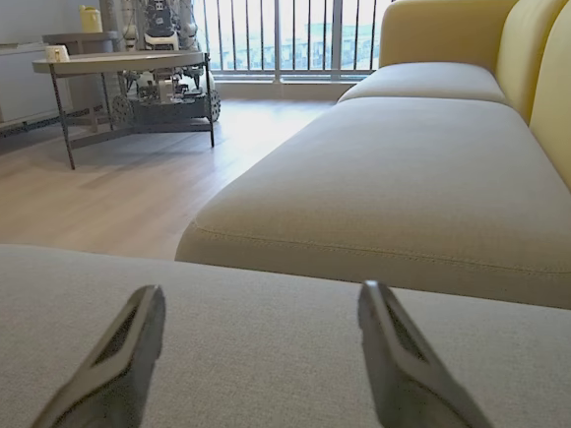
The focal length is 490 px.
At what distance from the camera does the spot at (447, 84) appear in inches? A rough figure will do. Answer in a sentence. It's 72 inches away.
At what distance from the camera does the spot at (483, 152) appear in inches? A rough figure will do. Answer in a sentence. It's 37 inches away.
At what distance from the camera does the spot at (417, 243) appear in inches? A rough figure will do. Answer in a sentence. It's 24 inches away.
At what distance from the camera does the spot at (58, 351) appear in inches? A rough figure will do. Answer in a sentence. It's 13 inches away.
